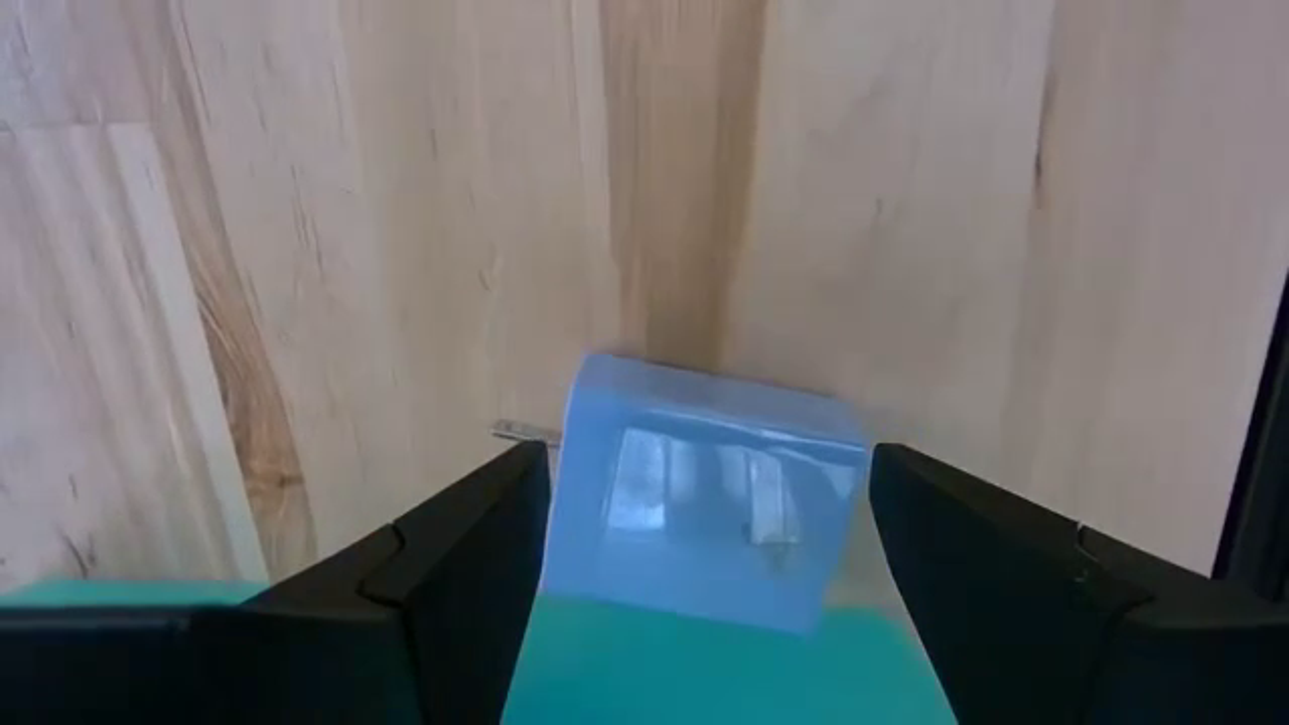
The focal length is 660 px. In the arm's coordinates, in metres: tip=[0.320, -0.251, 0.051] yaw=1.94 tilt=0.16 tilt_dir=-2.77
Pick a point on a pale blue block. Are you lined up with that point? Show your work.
Pale blue block: at (703, 494)
Where the gripper would land: (700, 442)
Offset right in the picture ≈ 0.001 m
Offset up in the picture ≈ -0.011 m
Picture right, in the arm's axes = (cos(yaw), sin(yaw)) = (cos(1.94), sin(1.94)) = (-0.361, 0.933)
Picture up, in the arm's axes = (-sin(yaw), cos(yaw)) = (-0.933, -0.361)
Move = offset right · picture right + offset up · picture up = 0.001 · (-0.361, 0.933) + (-0.011) · (-0.933, -0.361) = (0.010, 0.005) m
Goal = tip + move = (0.320, -0.251) + (0.010, 0.005) = (0.330, -0.246) m
Distance to move = √(0.010² + 0.005²) = 0.011 m
Lined up (within 0.02 m)? 0.011 < 0.02, so yes
